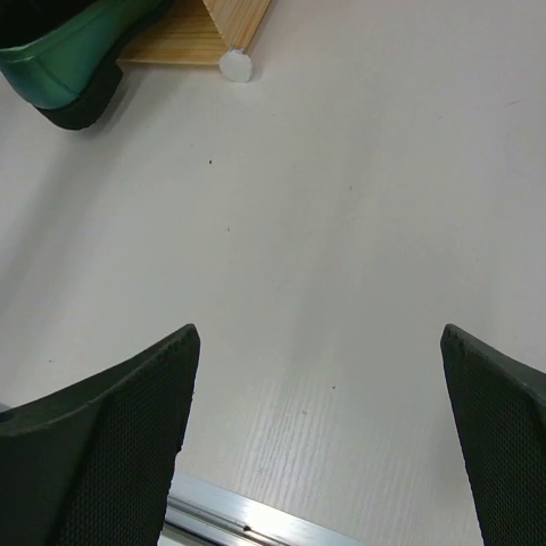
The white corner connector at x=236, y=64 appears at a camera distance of 18.7 in.
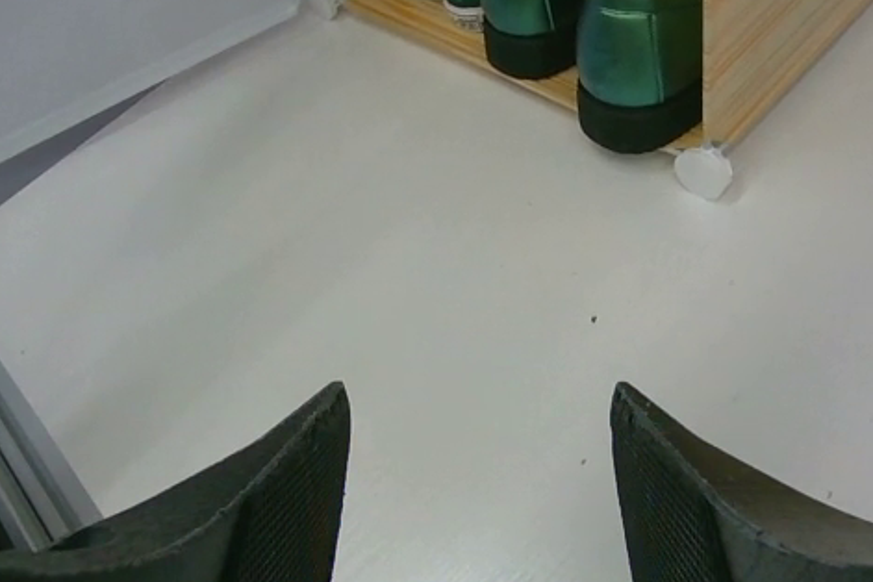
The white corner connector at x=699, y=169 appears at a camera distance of 17.5 in.
